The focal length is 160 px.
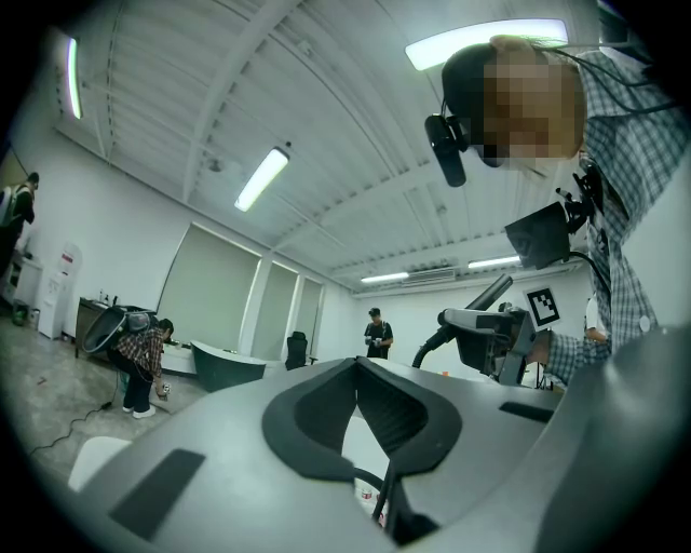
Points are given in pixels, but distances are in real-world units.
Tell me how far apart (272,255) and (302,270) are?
2.881 ft

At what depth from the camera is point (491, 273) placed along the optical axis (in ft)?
10.752

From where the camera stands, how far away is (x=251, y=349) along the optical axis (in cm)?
282.8

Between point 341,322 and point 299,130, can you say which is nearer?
point 299,130

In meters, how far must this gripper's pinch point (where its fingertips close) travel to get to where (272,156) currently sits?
1.878

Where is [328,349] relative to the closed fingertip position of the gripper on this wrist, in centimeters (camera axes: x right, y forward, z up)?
(-57.7, 409.5, -198.4)

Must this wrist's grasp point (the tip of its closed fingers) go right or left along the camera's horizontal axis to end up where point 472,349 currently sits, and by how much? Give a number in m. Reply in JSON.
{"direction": "right", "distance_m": 0.238}

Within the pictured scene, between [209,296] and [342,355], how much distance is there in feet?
12.226

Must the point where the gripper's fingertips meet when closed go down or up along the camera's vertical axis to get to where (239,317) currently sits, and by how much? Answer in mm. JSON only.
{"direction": "down", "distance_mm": 797}

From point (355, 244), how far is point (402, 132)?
86.83 inches

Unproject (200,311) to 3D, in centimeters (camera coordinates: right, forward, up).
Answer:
(-272.6, 232.0, -66.7)

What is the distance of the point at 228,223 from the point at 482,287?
583.7 centimetres

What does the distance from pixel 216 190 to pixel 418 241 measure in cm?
371.0

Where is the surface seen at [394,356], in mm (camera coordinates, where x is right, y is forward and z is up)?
(1243, 4128, -2262)

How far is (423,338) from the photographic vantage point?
3880 millimetres

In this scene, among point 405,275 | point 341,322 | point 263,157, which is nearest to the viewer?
point 263,157

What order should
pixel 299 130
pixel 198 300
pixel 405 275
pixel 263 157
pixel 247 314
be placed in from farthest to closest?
1. pixel 405 275
2. pixel 247 314
3. pixel 198 300
4. pixel 263 157
5. pixel 299 130

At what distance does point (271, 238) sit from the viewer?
3.277 metres

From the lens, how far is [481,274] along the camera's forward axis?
11.236ft

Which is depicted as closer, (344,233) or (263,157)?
(263,157)

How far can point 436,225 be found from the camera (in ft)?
8.194

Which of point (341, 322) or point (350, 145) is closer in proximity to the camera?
point (350, 145)

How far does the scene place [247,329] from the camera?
2870 mm

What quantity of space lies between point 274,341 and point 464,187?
4448 mm

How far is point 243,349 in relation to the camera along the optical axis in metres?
2.712

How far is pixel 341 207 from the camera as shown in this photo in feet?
7.262

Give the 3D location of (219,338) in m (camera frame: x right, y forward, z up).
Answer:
(-2.476, 2.504, -1.213)
